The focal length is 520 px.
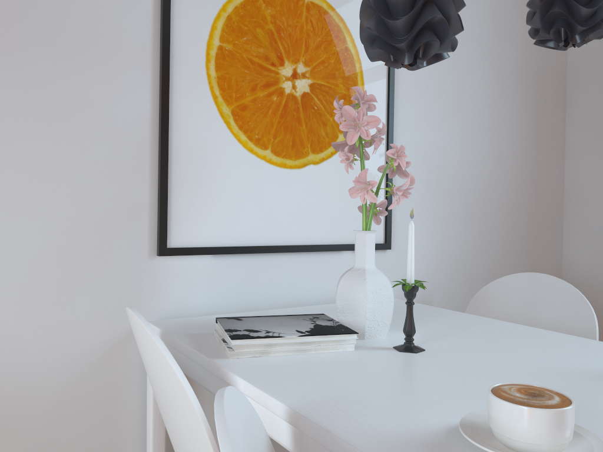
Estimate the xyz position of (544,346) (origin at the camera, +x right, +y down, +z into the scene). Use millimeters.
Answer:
(558, 272, 1123)

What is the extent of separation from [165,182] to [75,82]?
12.4 inches

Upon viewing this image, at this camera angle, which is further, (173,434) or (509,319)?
(509,319)

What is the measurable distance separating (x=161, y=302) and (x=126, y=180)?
1.07 feet

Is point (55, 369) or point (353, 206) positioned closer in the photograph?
point (55, 369)

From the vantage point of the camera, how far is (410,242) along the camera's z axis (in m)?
1.07

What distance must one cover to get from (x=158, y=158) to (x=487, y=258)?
53.5 inches

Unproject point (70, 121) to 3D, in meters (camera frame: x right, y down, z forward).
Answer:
(-0.51, -0.23, 1.23)

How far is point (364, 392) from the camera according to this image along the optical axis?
31.9 inches

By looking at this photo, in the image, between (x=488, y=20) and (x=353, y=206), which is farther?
(x=488, y=20)

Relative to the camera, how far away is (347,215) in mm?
1662

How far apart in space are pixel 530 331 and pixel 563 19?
2.34 feet

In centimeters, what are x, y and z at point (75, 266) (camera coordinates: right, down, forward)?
(-50, 11, 124)

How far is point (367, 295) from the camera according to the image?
3.74ft

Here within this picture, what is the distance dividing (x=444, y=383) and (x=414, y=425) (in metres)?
0.20

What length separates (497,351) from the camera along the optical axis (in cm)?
107

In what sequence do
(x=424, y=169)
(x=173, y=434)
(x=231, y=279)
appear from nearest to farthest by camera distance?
(x=173, y=434) → (x=231, y=279) → (x=424, y=169)

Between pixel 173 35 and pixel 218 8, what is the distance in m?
0.16

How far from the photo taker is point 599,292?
219 cm

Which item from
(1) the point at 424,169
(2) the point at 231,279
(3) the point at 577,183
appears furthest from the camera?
(3) the point at 577,183

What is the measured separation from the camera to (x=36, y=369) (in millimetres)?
1203

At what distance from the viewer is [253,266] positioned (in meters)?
1.50

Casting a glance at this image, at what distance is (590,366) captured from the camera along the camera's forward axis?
0.98 meters
